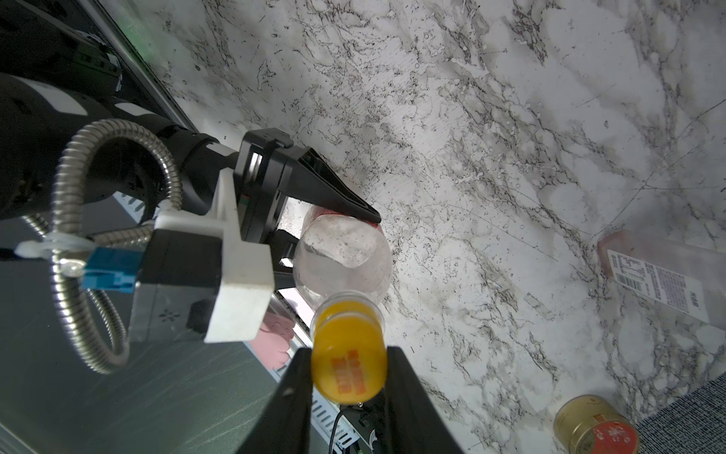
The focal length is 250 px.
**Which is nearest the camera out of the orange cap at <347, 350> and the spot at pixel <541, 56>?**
orange cap at <347, 350>

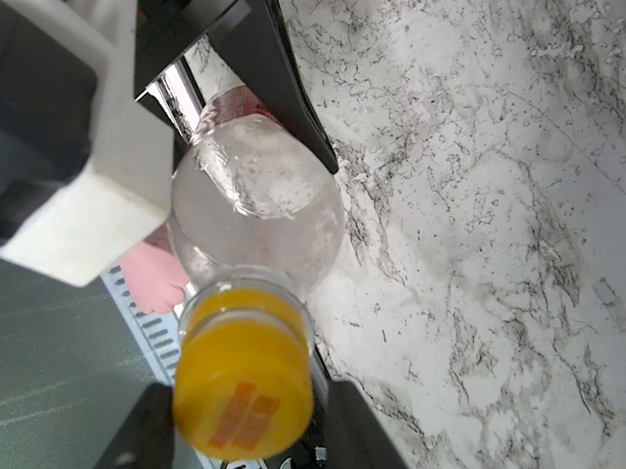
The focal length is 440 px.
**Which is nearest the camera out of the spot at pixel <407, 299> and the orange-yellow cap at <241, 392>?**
orange-yellow cap at <241, 392>

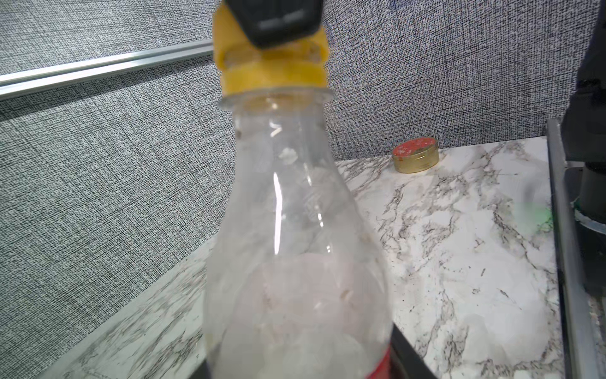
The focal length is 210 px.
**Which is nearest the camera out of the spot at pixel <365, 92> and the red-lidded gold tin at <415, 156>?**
red-lidded gold tin at <415, 156>

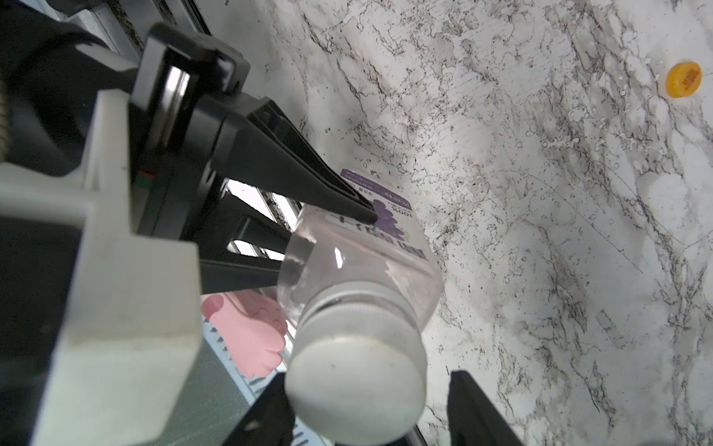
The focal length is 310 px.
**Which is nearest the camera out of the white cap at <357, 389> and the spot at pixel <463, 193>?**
white cap at <357, 389>

